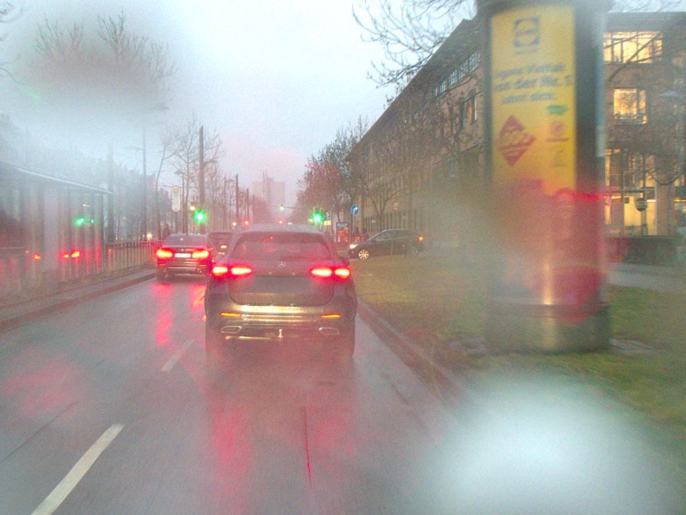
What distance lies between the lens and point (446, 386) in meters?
9.26

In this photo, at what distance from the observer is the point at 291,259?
406 inches

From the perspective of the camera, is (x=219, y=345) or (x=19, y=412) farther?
(x=219, y=345)

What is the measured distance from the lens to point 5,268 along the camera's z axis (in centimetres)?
1629

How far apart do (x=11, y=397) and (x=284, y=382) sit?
3.06 metres

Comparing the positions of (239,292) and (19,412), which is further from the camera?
(239,292)

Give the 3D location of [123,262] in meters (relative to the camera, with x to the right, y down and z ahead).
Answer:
(-7.01, 0.15, 28.53)

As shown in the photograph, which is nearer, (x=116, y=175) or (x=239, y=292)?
(x=239, y=292)

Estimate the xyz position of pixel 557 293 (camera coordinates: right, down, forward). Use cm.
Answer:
(254, 41, 1087)

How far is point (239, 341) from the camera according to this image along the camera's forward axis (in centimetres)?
1021

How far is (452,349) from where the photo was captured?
436 inches

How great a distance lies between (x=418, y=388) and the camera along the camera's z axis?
10.2m

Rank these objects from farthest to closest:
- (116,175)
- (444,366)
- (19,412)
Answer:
(116,175) > (444,366) > (19,412)

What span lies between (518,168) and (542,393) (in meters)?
3.94

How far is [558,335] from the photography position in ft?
35.4

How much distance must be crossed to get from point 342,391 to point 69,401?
323cm

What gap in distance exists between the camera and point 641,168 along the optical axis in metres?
42.6

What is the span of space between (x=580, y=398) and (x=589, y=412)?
734mm

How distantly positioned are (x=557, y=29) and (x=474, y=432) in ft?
17.9

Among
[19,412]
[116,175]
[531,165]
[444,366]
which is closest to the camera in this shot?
[19,412]

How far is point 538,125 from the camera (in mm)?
10841

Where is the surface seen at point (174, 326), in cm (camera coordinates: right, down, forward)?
(-189, 73, 1007)

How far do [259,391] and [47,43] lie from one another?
72.8 ft
